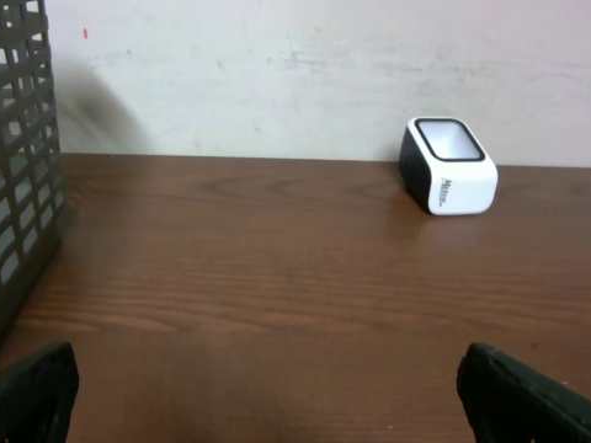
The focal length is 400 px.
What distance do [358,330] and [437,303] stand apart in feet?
0.282

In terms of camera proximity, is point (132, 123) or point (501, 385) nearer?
point (501, 385)

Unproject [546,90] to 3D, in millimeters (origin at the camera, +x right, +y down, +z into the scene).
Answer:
(367, -193, 610)

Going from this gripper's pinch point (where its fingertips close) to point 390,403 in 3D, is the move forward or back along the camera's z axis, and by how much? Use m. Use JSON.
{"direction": "forward", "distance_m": 0.182}

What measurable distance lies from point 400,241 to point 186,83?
357mm

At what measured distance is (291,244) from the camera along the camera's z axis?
426mm

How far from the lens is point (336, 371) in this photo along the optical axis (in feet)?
0.969

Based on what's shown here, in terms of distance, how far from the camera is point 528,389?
0.074 meters

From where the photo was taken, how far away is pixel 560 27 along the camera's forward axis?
566mm

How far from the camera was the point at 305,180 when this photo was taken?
0.562 metres

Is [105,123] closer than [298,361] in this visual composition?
No

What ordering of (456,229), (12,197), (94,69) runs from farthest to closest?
(94,69)
(456,229)
(12,197)

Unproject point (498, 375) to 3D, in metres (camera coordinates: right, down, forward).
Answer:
(0.041, 0.031, 0.083)

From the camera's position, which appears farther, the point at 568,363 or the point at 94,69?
the point at 94,69

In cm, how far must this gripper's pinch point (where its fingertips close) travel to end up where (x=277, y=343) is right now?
22.5

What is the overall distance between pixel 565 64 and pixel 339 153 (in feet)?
1.120

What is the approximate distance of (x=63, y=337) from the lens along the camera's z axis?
0.967ft

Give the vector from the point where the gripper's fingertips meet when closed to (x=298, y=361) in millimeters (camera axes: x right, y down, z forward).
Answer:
(9, 71, 205)

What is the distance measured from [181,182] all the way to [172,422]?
0.339 meters

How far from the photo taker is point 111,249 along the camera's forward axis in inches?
15.49

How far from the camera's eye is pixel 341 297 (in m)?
0.364

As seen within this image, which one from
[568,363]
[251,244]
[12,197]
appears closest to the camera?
[12,197]

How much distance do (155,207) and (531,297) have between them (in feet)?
1.331

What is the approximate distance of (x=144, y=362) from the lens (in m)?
0.284

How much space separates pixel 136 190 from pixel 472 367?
1.575 ft

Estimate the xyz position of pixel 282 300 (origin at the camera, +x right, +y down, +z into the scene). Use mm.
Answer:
(-12, 70, 353)

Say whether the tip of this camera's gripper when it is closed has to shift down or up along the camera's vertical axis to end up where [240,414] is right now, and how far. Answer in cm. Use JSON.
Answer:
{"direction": "down", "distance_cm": 9.2}
